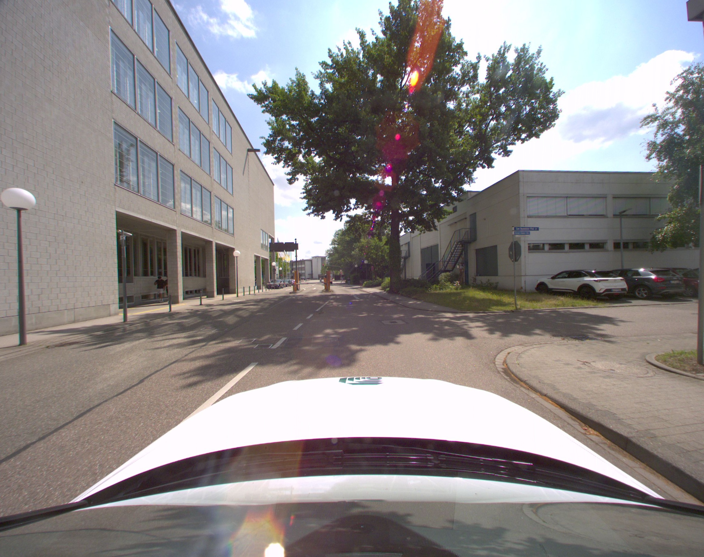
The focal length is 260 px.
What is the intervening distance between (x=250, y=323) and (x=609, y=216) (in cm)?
2290

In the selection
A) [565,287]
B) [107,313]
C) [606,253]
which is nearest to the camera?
[107,313]

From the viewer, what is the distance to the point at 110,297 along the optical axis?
11.7 m

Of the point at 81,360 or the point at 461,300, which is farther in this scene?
the point at 461,300

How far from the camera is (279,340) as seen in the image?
642 cm

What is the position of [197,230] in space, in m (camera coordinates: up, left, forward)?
(3.47, 12.00, 19.88)

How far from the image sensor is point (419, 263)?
3637 centimetres

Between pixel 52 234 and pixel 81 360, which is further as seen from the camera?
pixel 52 234

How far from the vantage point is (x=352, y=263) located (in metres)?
58.3

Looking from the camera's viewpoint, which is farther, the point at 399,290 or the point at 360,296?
the point at 399,290

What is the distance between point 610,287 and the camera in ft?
40.5

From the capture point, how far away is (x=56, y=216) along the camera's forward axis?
31.0 feet

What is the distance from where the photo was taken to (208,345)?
6000 mm

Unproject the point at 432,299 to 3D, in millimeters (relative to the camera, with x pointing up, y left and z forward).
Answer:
(-1229, -4181, 14594)

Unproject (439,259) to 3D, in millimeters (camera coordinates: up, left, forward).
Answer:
(1643, -8122, 25783)

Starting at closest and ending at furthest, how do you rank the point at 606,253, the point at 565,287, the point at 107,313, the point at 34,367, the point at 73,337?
the point at 34,367 → the point at 73,337 → the point at 107,313 → the point at 565,287 → the point at 606,253

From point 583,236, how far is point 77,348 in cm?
2480

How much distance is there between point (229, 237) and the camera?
26.2 meters

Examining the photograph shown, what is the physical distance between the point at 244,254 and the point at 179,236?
540 inches

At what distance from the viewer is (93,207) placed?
10.9 meters

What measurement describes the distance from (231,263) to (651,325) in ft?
97.0

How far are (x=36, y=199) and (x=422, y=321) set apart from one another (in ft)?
36.6

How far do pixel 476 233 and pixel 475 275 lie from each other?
3483 mm
